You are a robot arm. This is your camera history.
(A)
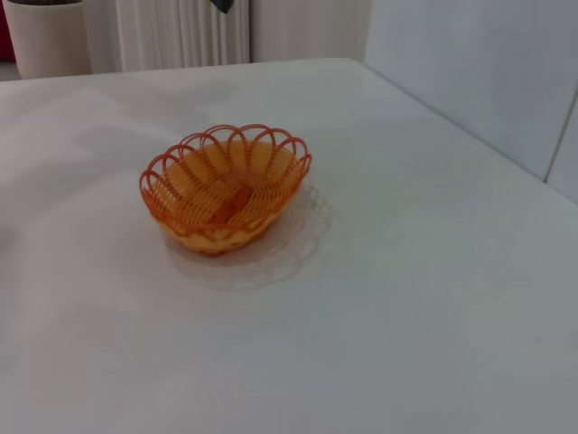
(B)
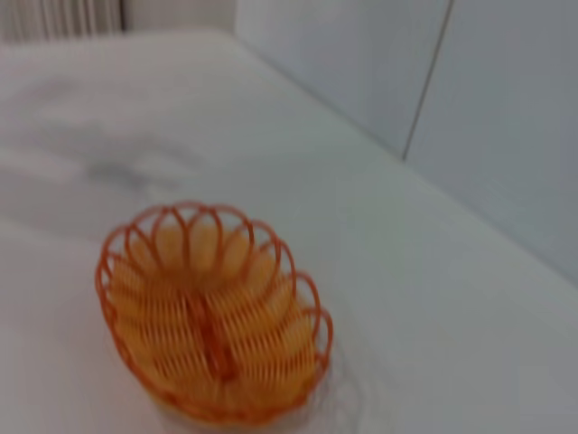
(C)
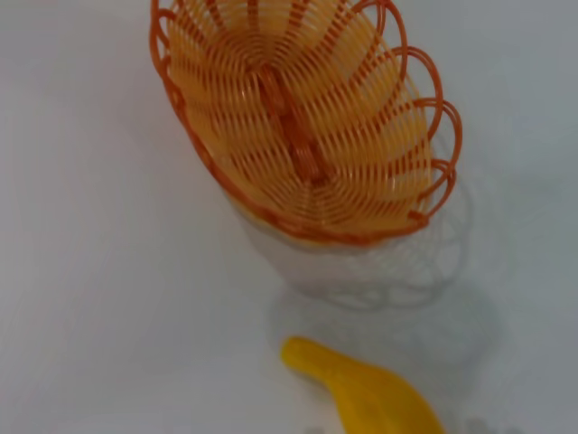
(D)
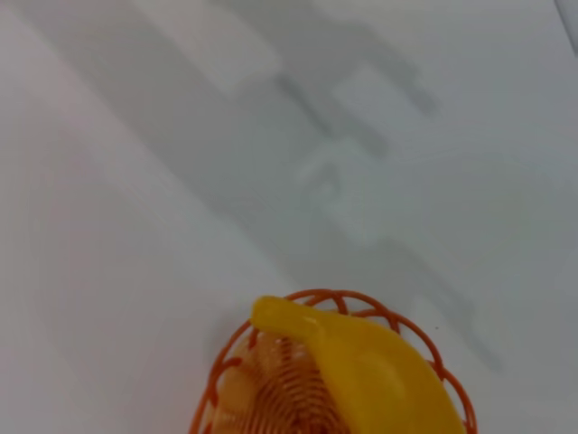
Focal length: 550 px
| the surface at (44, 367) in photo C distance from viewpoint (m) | 0.22 |
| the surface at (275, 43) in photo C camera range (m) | 0.29 |
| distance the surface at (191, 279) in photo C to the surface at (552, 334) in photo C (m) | 0.16 |
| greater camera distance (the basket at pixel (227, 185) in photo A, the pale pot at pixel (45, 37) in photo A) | pale pot |
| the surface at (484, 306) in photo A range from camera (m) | 0.38 |
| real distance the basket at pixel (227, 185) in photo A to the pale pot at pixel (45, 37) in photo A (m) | 1.07 |
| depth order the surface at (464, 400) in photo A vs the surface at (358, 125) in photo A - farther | surface at (358, 125) in photo A |
